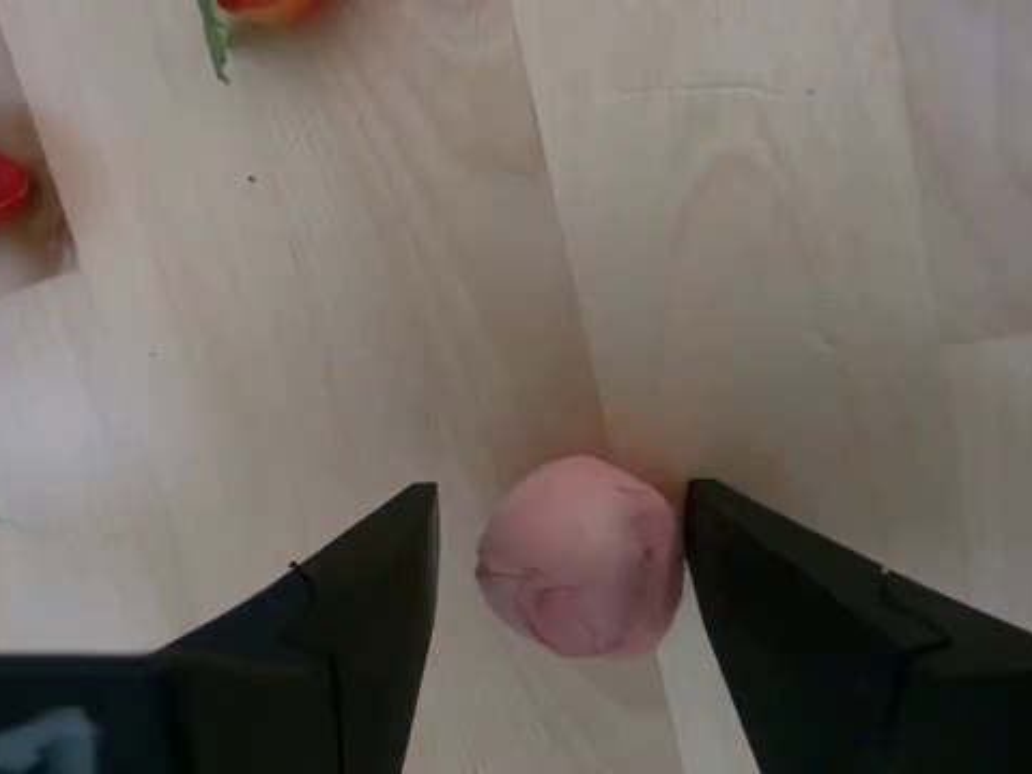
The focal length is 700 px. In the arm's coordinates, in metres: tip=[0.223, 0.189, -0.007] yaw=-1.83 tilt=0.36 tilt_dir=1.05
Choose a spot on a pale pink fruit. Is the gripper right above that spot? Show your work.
Pale pink fruit: at (581, 553)
Going straight down, the gripper lands at: (563, 509)
Error right in the image ≈ 0.006 m
Error up in the image ≈ 0.000 m
Image right, in the arm's axes = (cos(yaw), sin(yaw)) = (cos(-1.83), sin(-1.83)) = (-0.256, -0.967)
Image up, in the arm's axes = (-sin(yaw), cos(yaw)) = (0.967, -0.256)
Move = error right * image right + error up * image up = 0.006 * (-0.256, -0.967) + 0.000 * (0.967, -0.256) = (-0.002, -0.006) m
New position = tip + move = (0.223, 0.189) + (-0.002, -0.006) = (0.221, 0.183) m
Length of the move = sqrt((-0.002)^2 + (-0.006)^2) = 0.006 m
Lined up (within 0.02 m)? 0.006 < 0.02, so yes
